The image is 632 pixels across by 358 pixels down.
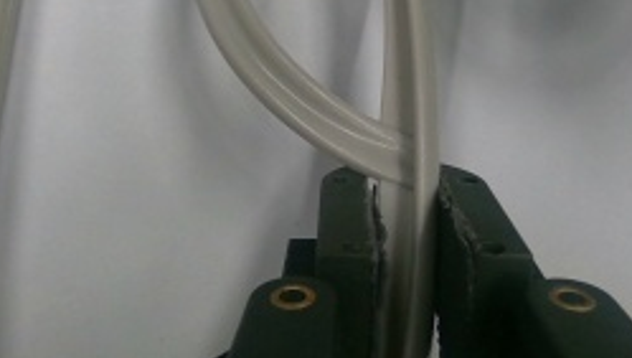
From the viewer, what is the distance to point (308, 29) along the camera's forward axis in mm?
142

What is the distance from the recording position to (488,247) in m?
0.074

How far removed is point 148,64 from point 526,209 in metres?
0.096

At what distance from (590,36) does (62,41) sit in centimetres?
13.6

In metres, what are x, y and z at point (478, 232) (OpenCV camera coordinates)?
(0.023, 0.008, 0.077)

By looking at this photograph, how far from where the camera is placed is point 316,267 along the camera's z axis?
7.5cm

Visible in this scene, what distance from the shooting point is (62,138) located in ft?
0.420

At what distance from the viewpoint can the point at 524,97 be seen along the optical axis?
136 mm

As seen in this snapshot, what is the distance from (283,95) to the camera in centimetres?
9.9

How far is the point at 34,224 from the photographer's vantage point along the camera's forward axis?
0.120 meters

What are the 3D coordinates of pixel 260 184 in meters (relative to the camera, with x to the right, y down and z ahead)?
(-0.012, 0.001, 0.125)

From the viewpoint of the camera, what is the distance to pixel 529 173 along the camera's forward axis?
5.05 inches

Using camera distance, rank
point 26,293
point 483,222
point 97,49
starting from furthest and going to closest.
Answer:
point 97,49 → point 26,293 → point 483,222

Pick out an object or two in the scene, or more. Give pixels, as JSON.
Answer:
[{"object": "hanger", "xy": [409, 62]}]

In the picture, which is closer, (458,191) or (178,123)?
(458,191)

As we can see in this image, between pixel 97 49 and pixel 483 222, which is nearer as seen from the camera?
pixel 483 222

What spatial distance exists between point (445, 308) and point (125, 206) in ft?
0.244
